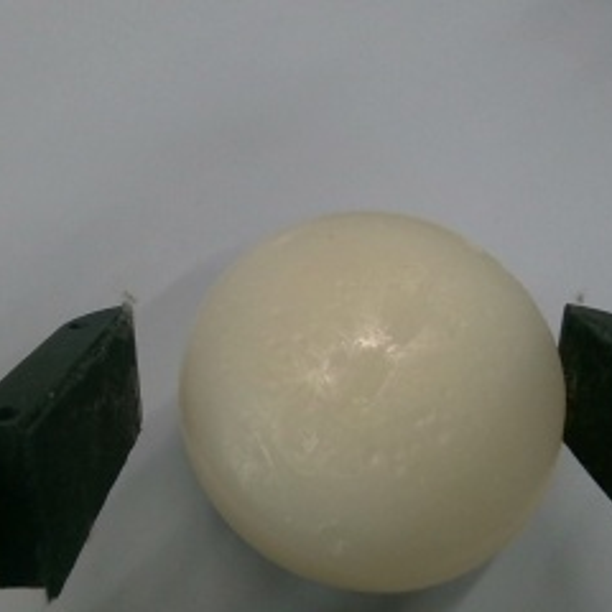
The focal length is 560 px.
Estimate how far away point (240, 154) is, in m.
0.155
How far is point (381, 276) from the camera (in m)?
0.096
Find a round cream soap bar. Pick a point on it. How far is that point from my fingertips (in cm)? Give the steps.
Where the fingertips would meet: pixel (335, 343), depth ≈ 11.4 cm
Round cream soap bar: pixel (373, 396), depth ≈ 8.6 cm
Forward = object depth - fingertip depth = 8.6 - 11.4 = -2.8 cm
Right of the fingertips ≈ 0.4 cm
Down from the fingertips ≈ 0.7 cm
Straight-line distance = sqrt(forward^2 + right^2 + down^2) = sqrt((-2.8)^2 + 0.4^2 + 0.7^2) = 2.9 cm
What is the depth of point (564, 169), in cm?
15.4
